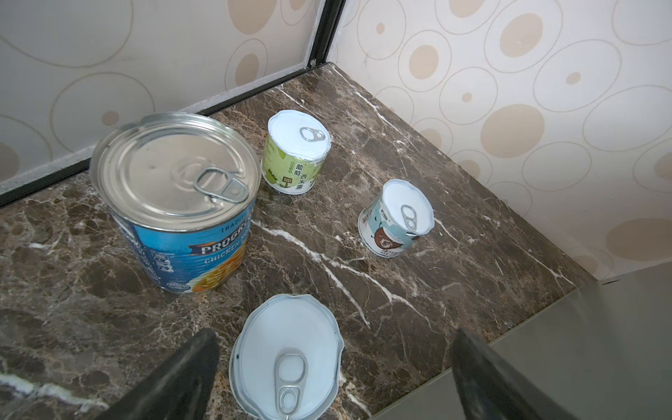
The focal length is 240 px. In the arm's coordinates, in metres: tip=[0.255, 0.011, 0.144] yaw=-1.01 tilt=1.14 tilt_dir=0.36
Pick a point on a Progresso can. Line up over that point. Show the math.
Progresso can: pixel (174, 189)
Where the gripper would land: (281, 365)
Error right in the picture ~ -0.083 m
Error up in the picture ~ 0.076 m
Picture right, in the arm's axes = (cos(yaw), sin(yaw)) = (cos(-1.01), sin(-1.01)) = (0.532, -0.847)
Picture up, in the arm's axes = (-sin(yaw), cos(yaw)) = (0.847, 0.532)
Move = error right * picture right + error up * picture up = -0.083 * (0.532, -0.847) + 0.076 * (0.847, 0.532) = (0.020, 0.111) m
Target = tip + move = (0.255, 0.011) + (0.020, 0.111) = (0.275, 0.122) m
Distance to move = sqrt(0.020**2 + 0.111**2) = 0.113 m
Lined up before the move (within 0.02 m)? 0.113 >= 0.02, so no
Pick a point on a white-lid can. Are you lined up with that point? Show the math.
White-lid can: pixel (287, 359)
Where the gripper would land: (281, 365)
Error right in the picture ~ 0.004 m
Error up in the picture ~ 0.004 m
Picture right, in the arm's axes = (cos(yaw), sin(yaw)) = (cos(-1.01), sin(-1.01)) = (0.532, -0.847)
Picture up, in the arm's axes = (-sin(yaw), cos(yaw)) = (0.847, 0.532)
Move = error right * picture right + error up * picture up = 0.004 * (0.532, -0.847) + 0.004 * (0.847, 0.532) = (0.006, -0.001) m
Target = tip + move = (0.255, 0.011) + (0.006, -0.001) = (0.261, 0.010) m
Distance to move = sqrt(0.006**2 + (-0.001)**2) = 0.006 m
Lined up (within 0.02 m)? 0.006 < 0.02, so yes
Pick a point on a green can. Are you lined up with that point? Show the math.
Green can: pixel (296, 152)
Where the gripper would land: (281, 365)
Error right in the picture ~ -0.007 m (measured in the arm's xy plane; from this camera angle, the point appears right of the landing spot)
Error up in the picture ~ 0.185 m
Picture right, in the arm's axes = (cos(yaw), sin(yaw)) = (cos(-1.01), sin(-1.01)) = (0.532, -0.847)
Picture up, in the arm's axes = (-sin(yaw), cos(yaw)) = (0.847, 0.532)
Move = error right * picture right + error up * picture up = -0.007 * (0.532, -0.847) + 0.185 * (0.847, 0.532) = (0.153, 0.104) m
Target = tip + move = (0.255, 0.011) + (0.153, 0.104) = (0.408, 0.115) m
Distance to move = sqrt(0.153**2 + 0.104**2) = 0.185 m
Lined up (within 0.02 m)? 0.185 >= 0.02, so no
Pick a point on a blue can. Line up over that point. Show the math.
Blue can: pixel (396, 218)
Where the gripper would land: (281, 365)
Error right in the picture ~ 0.113 m
Error up in the picture ~ 0.135 m
Picture right, in the arm's axes = (cos(yaw), sin(yaw)) = (cos(-1.01), sin(-1.01)) = (0.532, -0.847)
Picture up, in the arm's axes = (-sin(yaw), cos(yaw)) = (0.847, 0.532)
Move = error right * picture right + error up * picture up = 0.113 * (0.532, -0.847) + 0.135 * (0.847, 0.532) = (0.174, -0.024) m
Target = tip + move = (0.255, 0.011) + (0.174, -0.024) = (0.429, -0.013) m
Distance to move = sqrt(0.174**2 + (-0.024)**2) = 0.176 m
Lined up before the move (within 0.02 m)? 0.176 >= 0.02, so no
